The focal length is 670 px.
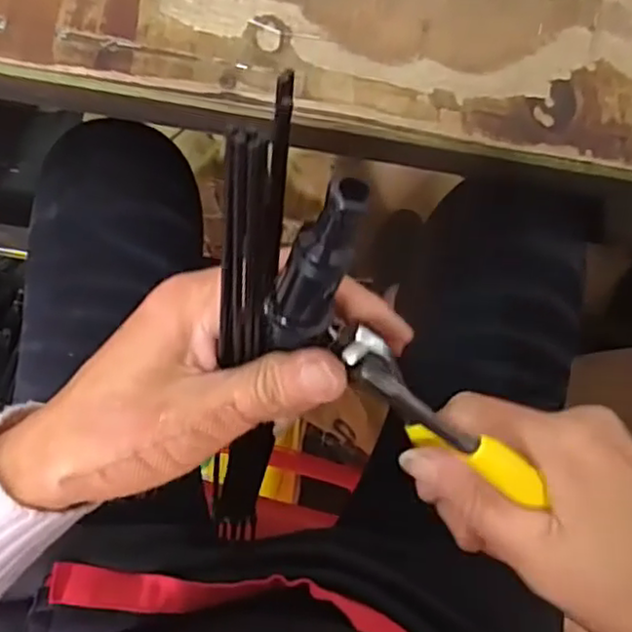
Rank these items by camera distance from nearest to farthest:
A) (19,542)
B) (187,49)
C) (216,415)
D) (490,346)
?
(216,415), (19,542), (187,49), (490,346)

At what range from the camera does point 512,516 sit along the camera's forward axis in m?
0.245

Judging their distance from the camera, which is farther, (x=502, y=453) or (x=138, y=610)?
(x=138, y=610)

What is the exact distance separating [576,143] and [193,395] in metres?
0.278

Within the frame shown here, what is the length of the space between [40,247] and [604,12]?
1.219 ft

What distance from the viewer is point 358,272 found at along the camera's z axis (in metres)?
0.979

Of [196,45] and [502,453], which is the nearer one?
[502,453]

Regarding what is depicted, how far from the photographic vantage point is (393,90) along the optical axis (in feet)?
1.241

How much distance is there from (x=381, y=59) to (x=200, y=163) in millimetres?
746

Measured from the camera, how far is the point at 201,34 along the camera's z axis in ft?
1.204

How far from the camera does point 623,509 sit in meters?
0.241

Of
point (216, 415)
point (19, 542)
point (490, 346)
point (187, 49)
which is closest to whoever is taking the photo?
point (216, 415)

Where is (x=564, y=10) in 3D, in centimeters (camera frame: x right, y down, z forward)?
(15.1, -18.6, 40.2)

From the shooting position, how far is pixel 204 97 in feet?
1.207

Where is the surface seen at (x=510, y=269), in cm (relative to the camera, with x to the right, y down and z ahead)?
(12.7, -3.1, 44.2)

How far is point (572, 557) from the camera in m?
0.238

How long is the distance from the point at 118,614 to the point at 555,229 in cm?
35.4

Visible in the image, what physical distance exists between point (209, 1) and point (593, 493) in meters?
0.316

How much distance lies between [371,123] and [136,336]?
0.204 metres

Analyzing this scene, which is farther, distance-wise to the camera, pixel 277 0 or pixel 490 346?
pixel 490 346

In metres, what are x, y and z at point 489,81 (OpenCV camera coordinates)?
(0.100, -0.137, 0.385)

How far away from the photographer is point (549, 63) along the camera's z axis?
0.391 m

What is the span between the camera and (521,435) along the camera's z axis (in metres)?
0.256
